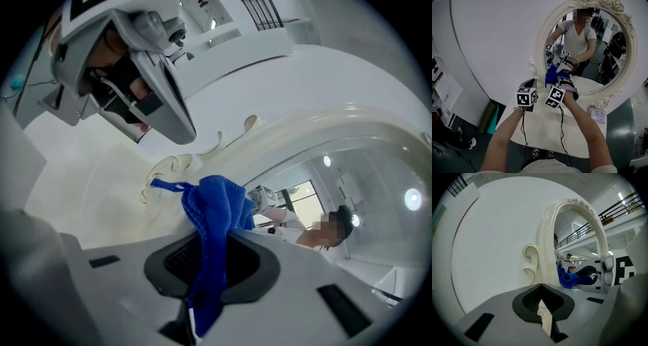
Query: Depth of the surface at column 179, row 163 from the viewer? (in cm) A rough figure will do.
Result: 19
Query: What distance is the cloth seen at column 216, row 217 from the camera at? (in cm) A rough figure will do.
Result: 9
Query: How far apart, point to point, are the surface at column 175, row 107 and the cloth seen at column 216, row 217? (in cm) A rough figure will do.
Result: 10
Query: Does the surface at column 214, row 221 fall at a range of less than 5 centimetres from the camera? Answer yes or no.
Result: No.
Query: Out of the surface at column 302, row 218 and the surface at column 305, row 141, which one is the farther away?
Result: surface at column 302, row 218
